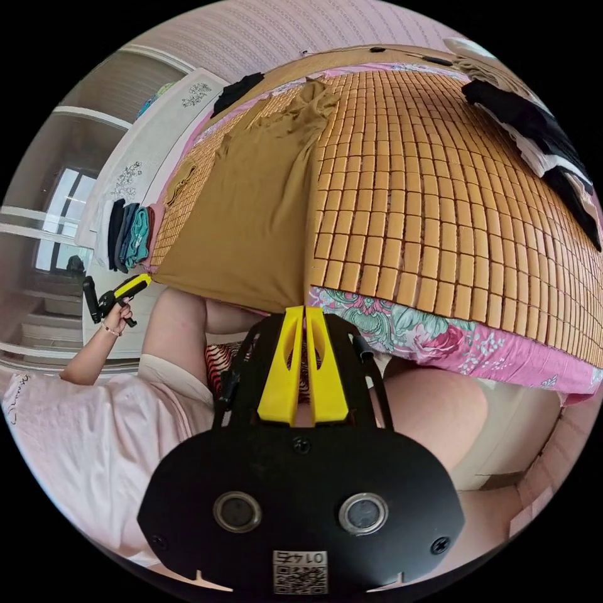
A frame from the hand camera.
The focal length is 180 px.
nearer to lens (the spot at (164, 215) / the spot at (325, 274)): the spot at (325, 274)
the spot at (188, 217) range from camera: 0.456 m
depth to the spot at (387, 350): 0.201 m
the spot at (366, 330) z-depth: 0.213 m
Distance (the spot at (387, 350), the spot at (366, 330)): 0.037 m
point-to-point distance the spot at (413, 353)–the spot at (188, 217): 0.667 m
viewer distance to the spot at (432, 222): 0.166 m
